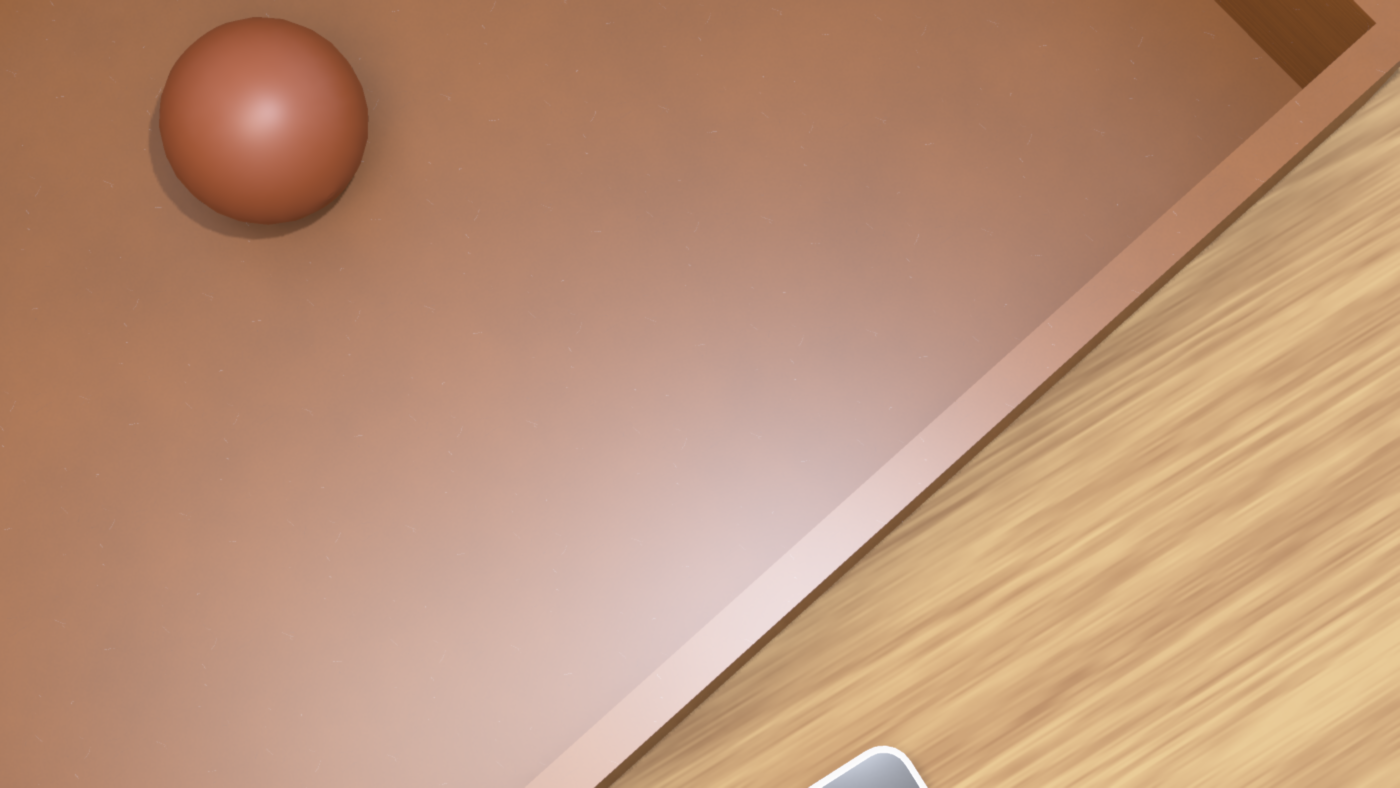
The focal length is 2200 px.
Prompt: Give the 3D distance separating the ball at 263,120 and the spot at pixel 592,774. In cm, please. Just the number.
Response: 22.6

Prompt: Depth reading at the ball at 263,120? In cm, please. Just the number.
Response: 68.3

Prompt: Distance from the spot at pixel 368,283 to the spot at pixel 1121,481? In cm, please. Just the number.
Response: 26.0

